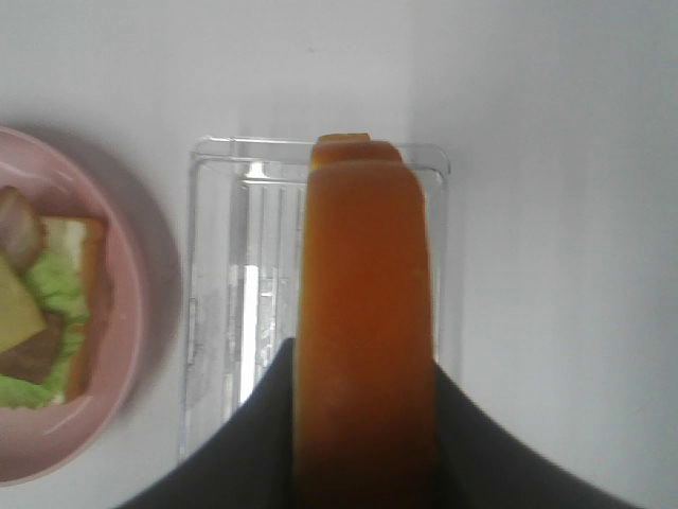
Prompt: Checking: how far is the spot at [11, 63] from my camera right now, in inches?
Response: 13.0 in

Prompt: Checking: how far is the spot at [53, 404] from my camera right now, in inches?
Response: 12.9 in

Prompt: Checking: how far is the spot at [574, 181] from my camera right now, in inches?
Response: 12.1 in

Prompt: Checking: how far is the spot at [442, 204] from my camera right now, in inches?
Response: 12.3 in

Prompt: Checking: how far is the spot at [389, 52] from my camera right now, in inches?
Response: 12.3 in

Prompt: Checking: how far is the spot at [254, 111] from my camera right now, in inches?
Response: 12.6 in

